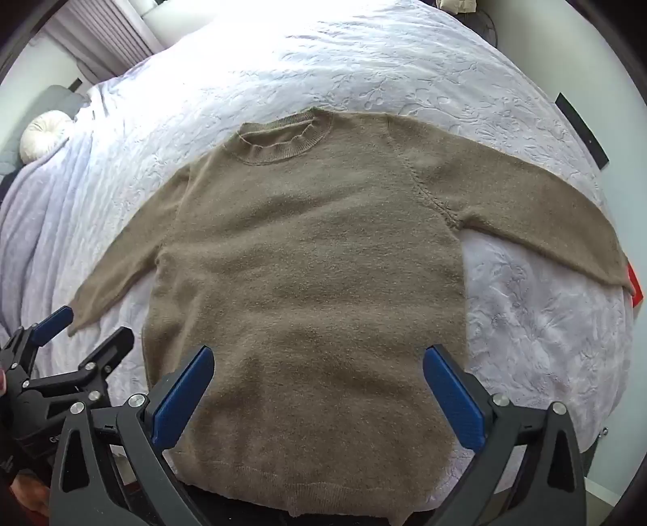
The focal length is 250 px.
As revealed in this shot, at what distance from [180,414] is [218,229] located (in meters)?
0.259

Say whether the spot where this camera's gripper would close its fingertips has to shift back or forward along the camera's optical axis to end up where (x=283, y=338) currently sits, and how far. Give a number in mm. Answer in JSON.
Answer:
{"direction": "forward", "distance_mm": 109}

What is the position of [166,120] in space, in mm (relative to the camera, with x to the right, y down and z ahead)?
(-359, -360, 423)

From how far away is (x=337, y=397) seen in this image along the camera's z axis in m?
0.212

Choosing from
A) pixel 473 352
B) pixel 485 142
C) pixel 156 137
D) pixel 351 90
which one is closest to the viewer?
pixel 473 352

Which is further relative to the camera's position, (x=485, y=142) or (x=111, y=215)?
(x=111, y=215)

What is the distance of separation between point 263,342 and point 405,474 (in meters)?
0.202

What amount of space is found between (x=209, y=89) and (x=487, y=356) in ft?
2.258

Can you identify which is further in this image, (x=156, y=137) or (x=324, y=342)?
(x=156, y=137)

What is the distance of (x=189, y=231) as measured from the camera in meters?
0.301

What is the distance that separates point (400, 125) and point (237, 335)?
1.092 ft

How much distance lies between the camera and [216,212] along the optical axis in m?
0.303

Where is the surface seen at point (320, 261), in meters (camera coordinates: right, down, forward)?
(0.001, -0.013, 0.258)

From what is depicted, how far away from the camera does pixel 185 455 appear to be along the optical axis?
206mm

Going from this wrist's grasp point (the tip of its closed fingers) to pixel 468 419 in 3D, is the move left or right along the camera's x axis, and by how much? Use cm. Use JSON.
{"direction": "right", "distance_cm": 5.2}

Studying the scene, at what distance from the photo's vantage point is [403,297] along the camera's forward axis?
0.226 meters

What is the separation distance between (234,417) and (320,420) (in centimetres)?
9.4

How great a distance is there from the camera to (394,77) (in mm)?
305

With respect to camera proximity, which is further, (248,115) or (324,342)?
(248,115)

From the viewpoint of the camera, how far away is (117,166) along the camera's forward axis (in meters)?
0.447

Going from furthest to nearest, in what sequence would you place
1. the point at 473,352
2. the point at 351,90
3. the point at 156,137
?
the point at 156,137 → the point at 351,90 → the point at 473,352

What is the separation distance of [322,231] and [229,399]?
21.0 centimetres

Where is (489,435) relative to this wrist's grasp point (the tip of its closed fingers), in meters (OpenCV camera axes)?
(0.052, 0.014, -0.078)

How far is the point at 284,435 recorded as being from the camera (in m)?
0.210

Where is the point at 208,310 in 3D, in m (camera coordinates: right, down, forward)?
(-0.127, 0.042, 0.265)

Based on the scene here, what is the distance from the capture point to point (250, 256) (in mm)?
278

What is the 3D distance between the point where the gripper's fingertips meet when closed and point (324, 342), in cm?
10.3
